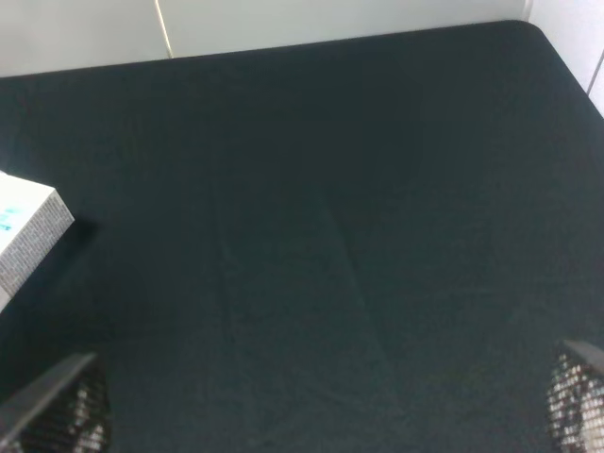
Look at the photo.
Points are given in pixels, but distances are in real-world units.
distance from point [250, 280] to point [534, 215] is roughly 10 inches
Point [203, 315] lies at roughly 17 inches from the camera.
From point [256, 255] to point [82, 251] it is 6 inches.
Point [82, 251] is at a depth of 19 inches.
